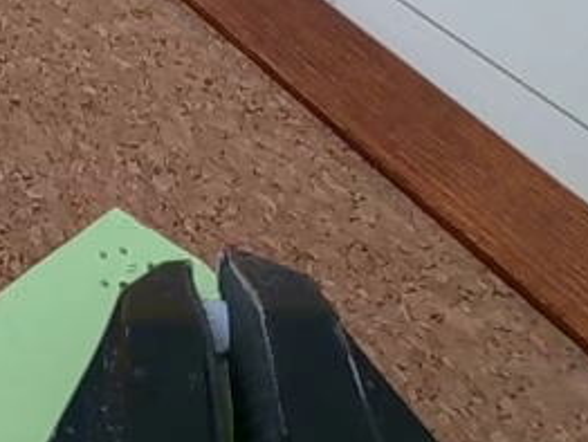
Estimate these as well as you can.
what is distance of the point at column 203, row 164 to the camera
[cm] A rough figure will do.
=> about 13 cm
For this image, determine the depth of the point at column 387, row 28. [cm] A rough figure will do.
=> about 17 cm
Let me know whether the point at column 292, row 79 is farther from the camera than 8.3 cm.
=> yes
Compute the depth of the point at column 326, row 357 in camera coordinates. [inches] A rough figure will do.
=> about 3 in
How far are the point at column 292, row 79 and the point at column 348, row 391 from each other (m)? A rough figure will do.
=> about 0.07 m
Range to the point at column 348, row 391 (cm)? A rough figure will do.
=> about 7 cm
